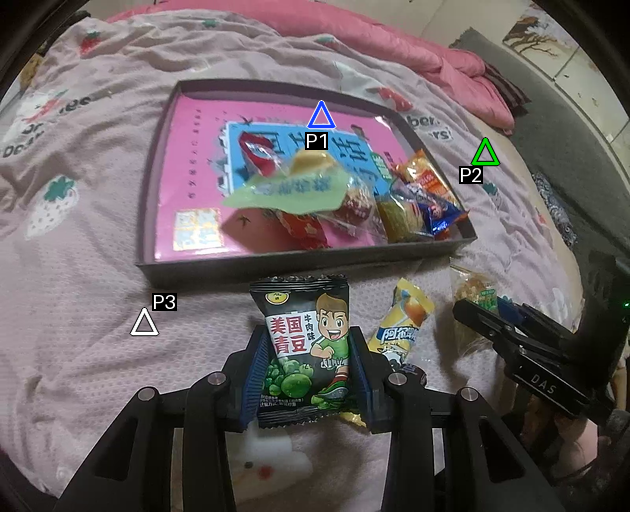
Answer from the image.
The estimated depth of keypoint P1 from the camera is 0.263m.
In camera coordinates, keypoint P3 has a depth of 0.117m.
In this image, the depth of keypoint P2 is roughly 0.399m.
